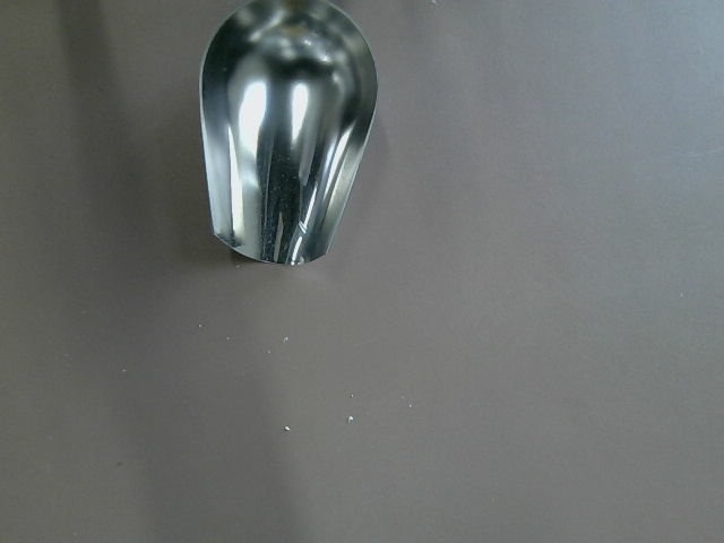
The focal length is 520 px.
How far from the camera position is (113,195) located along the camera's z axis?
0.32 metres

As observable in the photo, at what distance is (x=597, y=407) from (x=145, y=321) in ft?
0.94

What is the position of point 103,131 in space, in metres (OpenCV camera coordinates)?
(-0.160, -0.085, 0.321)

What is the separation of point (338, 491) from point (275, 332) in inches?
4.20

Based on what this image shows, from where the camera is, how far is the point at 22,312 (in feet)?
1.05

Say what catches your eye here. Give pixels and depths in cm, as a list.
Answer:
- scoop bowl (287, 126): 29.9 cm

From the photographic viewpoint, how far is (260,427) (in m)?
0.32

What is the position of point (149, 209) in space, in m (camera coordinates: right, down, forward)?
(-0.131, -0.037, 0.322)

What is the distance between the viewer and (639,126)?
0.33 metres

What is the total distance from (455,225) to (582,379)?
124mm

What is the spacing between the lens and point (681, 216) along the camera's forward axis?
0.33 metres

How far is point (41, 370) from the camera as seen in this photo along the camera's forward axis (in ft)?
1.06

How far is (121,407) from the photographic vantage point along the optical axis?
323mm

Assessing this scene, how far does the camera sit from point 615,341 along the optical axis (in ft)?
1.07

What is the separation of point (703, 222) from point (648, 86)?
9.1cm
